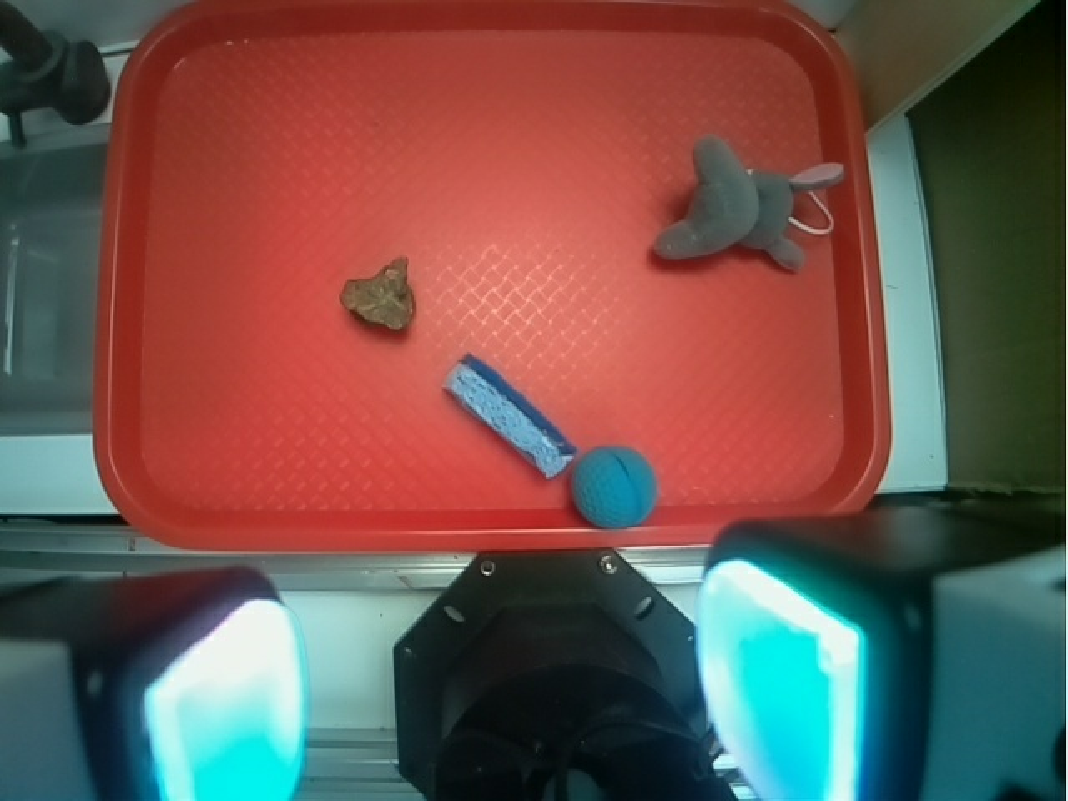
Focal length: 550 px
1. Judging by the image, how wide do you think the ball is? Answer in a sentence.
Width-wise, the ball comes in at 3.9 centimetres.
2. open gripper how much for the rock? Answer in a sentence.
The span of the rock from edge to edge is 2.9 centimetres.
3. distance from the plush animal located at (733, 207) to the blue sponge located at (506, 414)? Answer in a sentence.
The Euclidean distance from the plush animal to the blue sponge measures 13.9 centimetres.
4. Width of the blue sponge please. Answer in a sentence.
To grasp the blue sponge, the gripper must open about 2.0 centimetres.
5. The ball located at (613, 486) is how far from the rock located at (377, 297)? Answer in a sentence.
A straight line from the rock to the ball would be 13.9 centimetres long.
